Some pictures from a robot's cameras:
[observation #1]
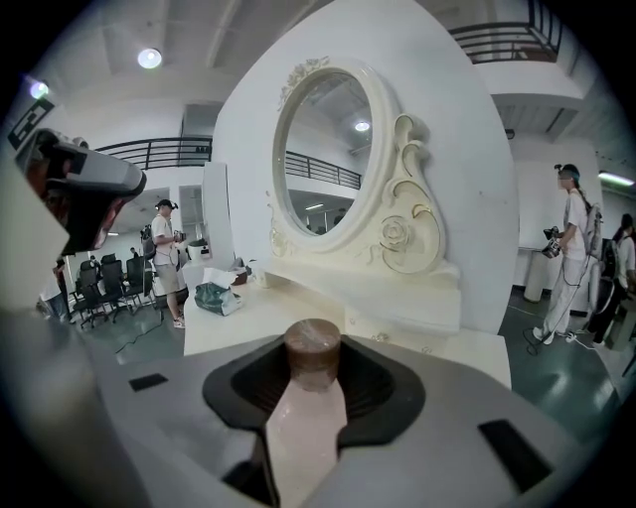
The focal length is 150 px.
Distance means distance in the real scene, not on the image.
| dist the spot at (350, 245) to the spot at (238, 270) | 530 mm |
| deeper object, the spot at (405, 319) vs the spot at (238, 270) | The spot at (238, 270) |
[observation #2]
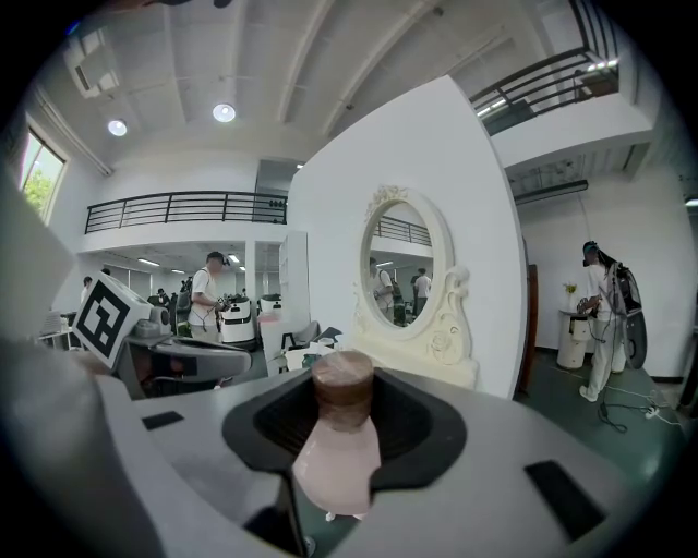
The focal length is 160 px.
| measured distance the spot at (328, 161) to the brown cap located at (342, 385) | 1812 mm |
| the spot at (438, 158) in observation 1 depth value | 199 mm |
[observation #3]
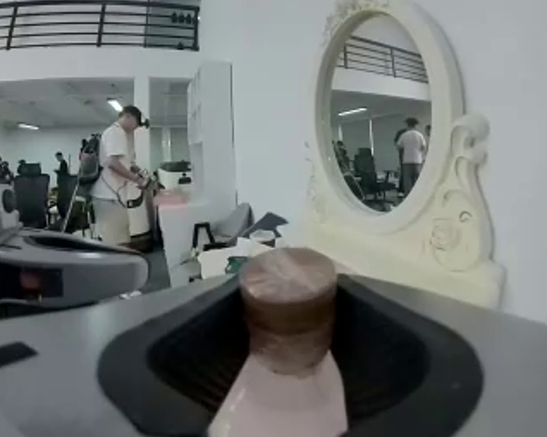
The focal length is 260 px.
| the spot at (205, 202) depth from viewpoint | 1965 mm |
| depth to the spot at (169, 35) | 3068 mm |
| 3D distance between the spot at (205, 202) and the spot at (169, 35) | 2921 mm |
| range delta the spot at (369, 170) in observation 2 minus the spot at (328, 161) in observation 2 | -546 mm |
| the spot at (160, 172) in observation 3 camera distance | 3054 mm |
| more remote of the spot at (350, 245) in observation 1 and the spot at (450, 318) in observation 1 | The spot at (350, 245) in observation 1 |
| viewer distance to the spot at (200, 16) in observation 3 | 2839 mm |
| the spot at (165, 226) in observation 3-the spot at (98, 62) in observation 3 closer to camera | The spot at (165, 226) in observation 3 |
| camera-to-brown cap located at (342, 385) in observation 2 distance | 73 mm |
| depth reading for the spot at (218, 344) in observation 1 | 245 mm |
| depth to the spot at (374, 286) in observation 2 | 868 mm |
